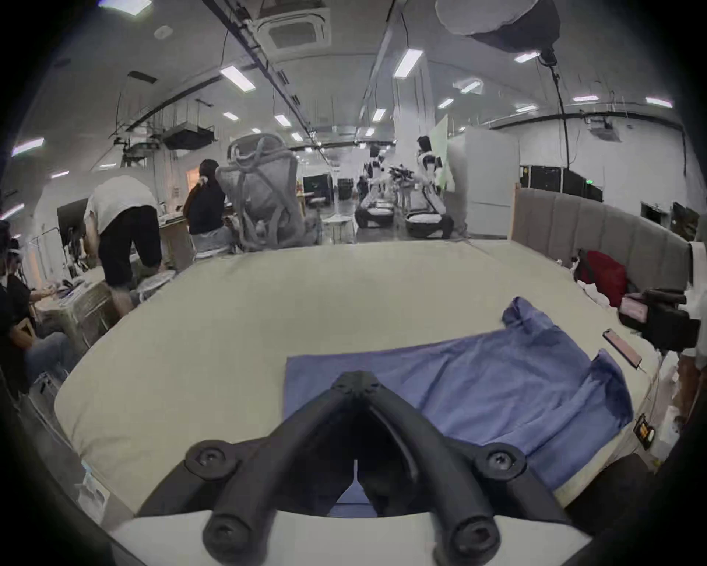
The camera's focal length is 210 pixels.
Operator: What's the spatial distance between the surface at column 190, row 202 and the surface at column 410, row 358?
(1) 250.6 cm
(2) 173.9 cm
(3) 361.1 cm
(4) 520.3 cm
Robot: 2
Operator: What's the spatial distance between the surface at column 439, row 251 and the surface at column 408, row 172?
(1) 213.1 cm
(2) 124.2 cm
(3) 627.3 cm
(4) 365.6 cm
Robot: 1
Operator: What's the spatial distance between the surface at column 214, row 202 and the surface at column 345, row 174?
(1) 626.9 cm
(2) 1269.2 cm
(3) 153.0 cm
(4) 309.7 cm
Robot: 1
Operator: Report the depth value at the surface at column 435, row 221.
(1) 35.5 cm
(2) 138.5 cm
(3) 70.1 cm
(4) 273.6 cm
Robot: 4
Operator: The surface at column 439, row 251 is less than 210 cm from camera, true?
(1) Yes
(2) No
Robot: 1
